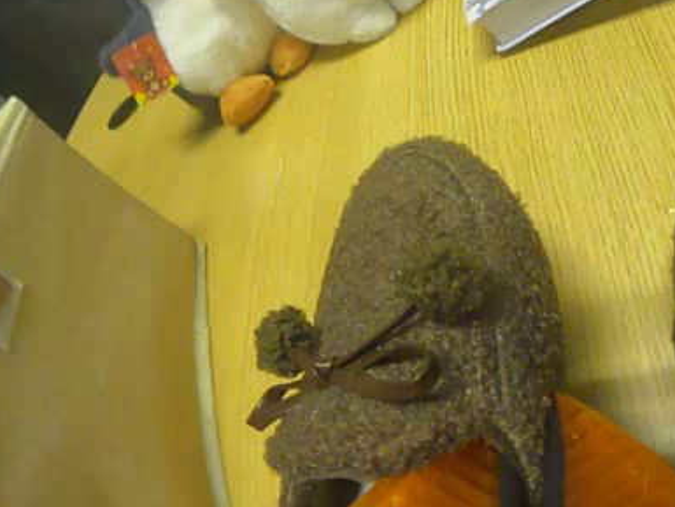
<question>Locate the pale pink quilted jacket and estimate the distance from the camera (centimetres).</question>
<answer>Not in the image</answer>
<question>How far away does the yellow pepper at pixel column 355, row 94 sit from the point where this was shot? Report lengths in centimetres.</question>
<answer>Not in frame</answer>
